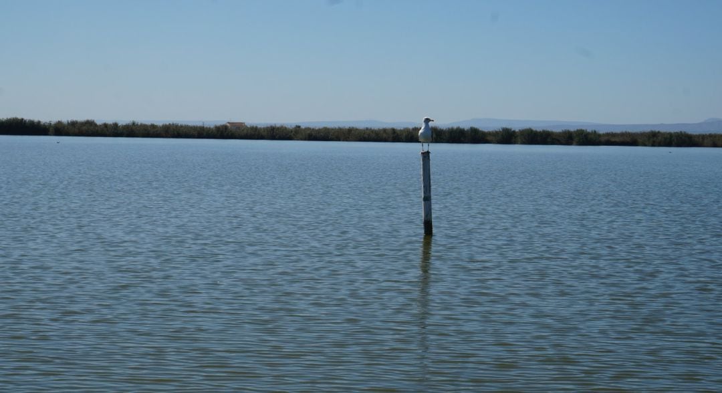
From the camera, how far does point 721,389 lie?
930cm

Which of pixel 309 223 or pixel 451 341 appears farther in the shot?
pixel 309 223

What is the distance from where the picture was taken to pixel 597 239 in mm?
20688

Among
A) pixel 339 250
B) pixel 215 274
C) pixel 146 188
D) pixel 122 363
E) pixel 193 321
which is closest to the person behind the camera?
pixel 122 363

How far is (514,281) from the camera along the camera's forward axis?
49.3 feet

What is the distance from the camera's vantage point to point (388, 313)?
12.4m

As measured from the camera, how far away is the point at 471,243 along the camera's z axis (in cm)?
1967

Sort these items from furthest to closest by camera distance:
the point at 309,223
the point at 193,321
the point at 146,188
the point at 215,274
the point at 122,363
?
the point at 146,188
the point at 309,223
the point at 215,274
the point at 193,321
the point at 122,363

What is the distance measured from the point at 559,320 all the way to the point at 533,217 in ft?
44.1

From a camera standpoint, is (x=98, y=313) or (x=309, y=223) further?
(x=309, y=223)

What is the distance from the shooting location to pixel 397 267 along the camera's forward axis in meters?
16.5

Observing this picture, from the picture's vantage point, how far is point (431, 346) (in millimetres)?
10703

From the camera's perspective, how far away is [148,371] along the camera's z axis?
9375 mm

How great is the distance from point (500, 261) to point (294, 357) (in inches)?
303

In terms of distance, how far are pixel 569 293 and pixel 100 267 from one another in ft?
23.6

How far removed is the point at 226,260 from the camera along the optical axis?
16.6 m

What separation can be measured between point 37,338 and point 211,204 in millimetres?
16774

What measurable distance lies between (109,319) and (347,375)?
3.59m

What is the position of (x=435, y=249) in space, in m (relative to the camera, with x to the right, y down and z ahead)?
(1.42, 1.01, 18.80)

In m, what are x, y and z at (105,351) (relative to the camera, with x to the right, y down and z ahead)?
(-2.62, 1.59, 10.10)

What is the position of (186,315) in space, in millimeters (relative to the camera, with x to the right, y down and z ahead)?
(-2124, 1442, 11961)

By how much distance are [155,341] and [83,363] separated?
40.8 inches

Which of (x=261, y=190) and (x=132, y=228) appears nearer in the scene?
(x=132, y=228)
